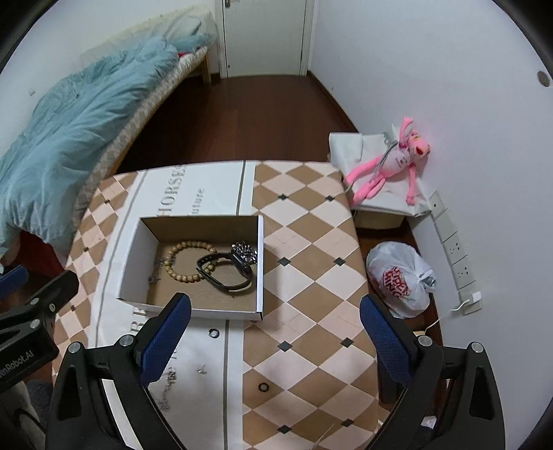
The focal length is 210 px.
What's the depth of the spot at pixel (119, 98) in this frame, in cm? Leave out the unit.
46.5

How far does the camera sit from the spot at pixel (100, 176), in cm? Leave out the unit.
44.3

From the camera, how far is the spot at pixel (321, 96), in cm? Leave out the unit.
154.8

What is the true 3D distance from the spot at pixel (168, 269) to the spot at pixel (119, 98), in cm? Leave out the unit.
66.2

